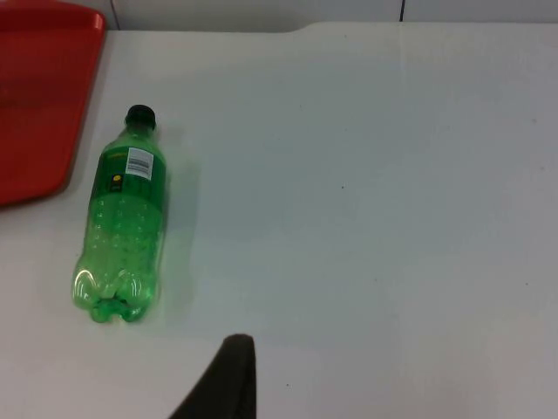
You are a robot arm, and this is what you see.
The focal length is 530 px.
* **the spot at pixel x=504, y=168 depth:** 0.540 metres
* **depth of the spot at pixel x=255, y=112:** 0.614 metres
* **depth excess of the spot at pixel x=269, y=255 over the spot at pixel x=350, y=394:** 0.085 metres
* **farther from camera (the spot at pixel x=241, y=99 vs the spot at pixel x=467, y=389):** the spot at pixel x=241, y=99
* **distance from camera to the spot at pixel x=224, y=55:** 0.689 metres
